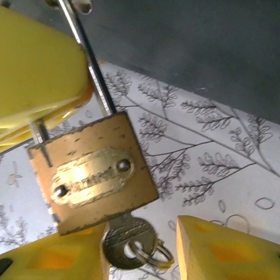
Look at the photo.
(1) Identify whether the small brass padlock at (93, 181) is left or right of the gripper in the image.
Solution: Left!
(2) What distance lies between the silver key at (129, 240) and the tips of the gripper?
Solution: Estimated at 20 millimeters.
